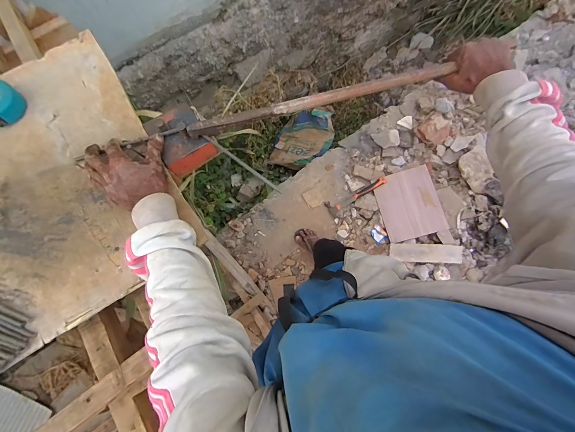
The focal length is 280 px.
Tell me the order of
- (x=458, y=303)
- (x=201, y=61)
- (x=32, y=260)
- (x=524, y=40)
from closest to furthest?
(x=458, y=303) → (x=32, y=260) → (x=201, y=61) → (x=524, y=40)

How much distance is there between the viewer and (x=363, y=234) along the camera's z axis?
1468mm

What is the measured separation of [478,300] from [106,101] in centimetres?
64.5

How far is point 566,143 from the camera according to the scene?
1.244 ft

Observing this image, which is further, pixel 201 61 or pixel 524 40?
pixel 524 40

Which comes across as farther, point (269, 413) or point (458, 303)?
point (458, 303)

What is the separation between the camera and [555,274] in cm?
26.6

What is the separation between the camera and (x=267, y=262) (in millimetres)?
1426

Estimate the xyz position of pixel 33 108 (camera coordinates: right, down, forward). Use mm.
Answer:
(-470, -199, 515)

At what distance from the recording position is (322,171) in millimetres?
1574

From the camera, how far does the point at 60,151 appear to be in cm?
49.6

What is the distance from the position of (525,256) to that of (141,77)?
1.50 m

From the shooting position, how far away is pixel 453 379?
0.18 meters

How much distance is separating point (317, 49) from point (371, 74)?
0.67m

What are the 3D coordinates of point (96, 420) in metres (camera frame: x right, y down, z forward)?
(-0.402, 0.428, 0.585)

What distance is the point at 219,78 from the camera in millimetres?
1491

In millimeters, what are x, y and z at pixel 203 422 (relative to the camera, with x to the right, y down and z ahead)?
(-74, 181, 245)

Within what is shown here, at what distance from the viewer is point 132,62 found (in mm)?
1248

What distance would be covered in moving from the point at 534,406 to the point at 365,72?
7.733 ft

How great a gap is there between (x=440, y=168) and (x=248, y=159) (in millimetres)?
1244

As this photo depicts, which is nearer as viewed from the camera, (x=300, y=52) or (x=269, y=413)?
(x=269, y=413)

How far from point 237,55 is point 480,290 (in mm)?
1564

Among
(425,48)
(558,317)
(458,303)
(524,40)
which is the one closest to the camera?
(558,317)
